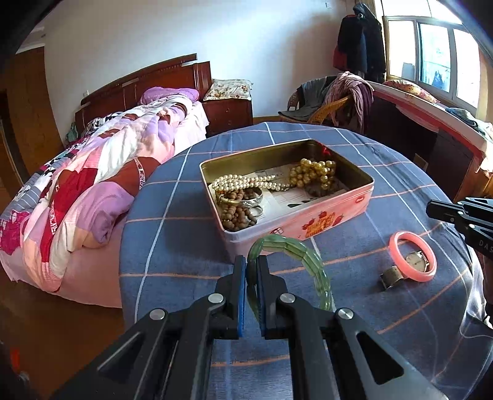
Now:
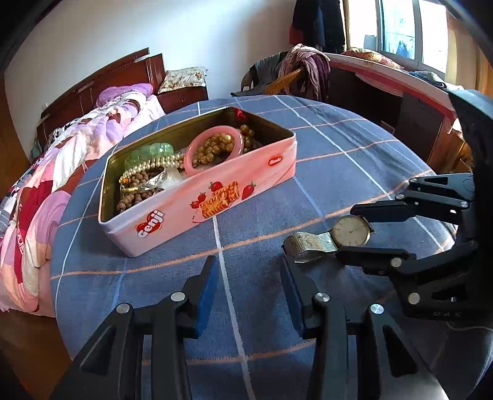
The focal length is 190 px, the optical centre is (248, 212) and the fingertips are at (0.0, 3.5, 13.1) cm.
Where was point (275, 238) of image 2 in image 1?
[358, 259]
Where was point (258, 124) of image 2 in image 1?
[338, 160]
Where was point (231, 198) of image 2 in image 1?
[327, 224]
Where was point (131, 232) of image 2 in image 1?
[251, 242]
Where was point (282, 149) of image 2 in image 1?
[365, 191]
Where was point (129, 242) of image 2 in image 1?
[244, 250]
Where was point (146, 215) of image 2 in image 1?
[270, 231]
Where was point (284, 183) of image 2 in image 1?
[360, 216]
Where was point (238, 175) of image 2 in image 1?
[337, 208]
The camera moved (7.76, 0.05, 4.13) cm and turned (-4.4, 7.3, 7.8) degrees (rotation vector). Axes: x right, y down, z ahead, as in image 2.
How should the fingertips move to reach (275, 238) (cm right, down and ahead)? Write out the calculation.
Match in image 1: (358, 259)
Lens distortion: too large to triangulate
Estimated depth: about 14.9 cm
Right of the camera = (x - centre x) * depth / focal length = (275 - 248) * 14.9 / 190 = 2.1 cm
Down from the camera = (y - centre y) * depth / focal length = (238 - 212) * 14.9 / 190 = 2.0 cm
Offset = (right, down, depth) - fingertips = (2.1, 2.0, 14.9) - (0.0, 3.5, 13.1) = (2.1, -1.5, 1.8) cm
Would closing now pinch that exact spot? no
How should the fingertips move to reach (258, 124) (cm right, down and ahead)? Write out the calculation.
Match in image 1: (338, 160)
Lens distortion: too large to triangulate
Estimated depth: about 21.7 cm
Right of the camera: about 1.2 cm
Down from the camera: about -10.9 cm
Offset = (right, down, depth) - fingertips = (1.2, -10.9, 21.7) - (0.0, 3.5, 13.1) = (1.2, -14.4, 8.6) cm
Would closing now pinch that exact spot? no
